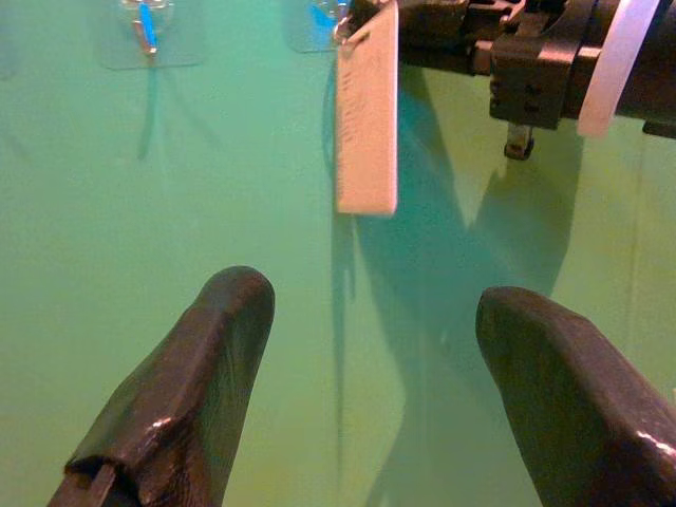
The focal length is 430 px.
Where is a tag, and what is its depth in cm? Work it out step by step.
Pixel: (367, 62)
Edges: (365, 213), (367, 23)
Size in the image = √((367 − 365)² + (213 − 23)²) = 190 px
Actual size ≈ 7.7 cm
Distance = focal length × actual size / size in the image = 430 × 7.7 / 190 = 17.4 cm
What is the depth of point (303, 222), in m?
0.225
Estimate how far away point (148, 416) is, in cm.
5.8
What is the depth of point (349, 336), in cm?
23.8
